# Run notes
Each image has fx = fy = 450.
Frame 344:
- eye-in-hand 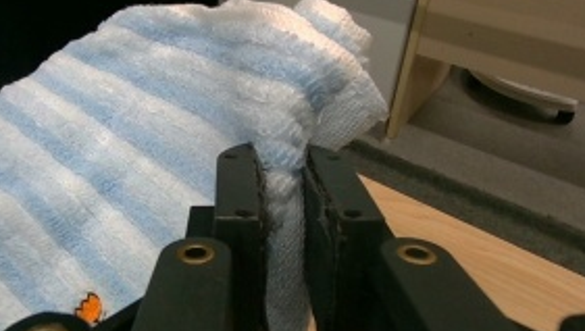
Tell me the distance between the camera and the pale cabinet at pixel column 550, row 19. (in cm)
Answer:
Roughly 118.5 centimeters.
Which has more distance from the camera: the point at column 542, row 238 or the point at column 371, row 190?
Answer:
The point at column 542, row 238.
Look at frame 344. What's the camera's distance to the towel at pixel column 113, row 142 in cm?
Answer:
Roughly 13.6 centimeters.
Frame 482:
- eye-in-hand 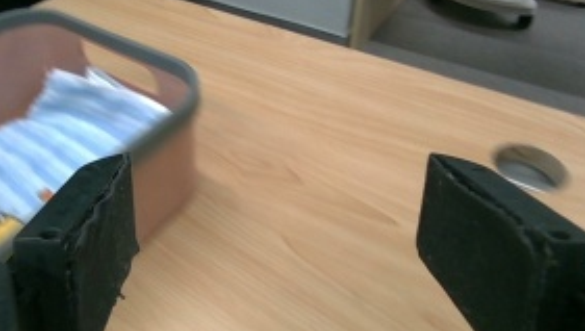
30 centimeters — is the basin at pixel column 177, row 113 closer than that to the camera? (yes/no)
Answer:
Yes.
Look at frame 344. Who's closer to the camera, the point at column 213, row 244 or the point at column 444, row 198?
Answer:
The point at column 213, row 244.
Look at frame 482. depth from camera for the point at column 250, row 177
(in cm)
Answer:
Roughly 32.9 centimeters.
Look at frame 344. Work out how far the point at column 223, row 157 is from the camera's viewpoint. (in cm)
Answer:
Roughly 10.3 centimeters.
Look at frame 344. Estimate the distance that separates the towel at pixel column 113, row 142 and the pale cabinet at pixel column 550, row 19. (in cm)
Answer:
Roughly 130.3 centimeters.
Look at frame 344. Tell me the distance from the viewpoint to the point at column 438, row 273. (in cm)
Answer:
Roughly 6.7 centimeters.
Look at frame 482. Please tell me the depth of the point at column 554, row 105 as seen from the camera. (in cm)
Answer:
Roughly 138.6 centimeters.
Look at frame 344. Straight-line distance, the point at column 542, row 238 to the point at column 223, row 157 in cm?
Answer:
Roughly 138.7 centimeters.
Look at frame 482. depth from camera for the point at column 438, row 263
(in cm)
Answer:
Roughly 9.8 centimeters.
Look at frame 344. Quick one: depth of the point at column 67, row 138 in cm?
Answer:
Roughly 13.7 centimeters.
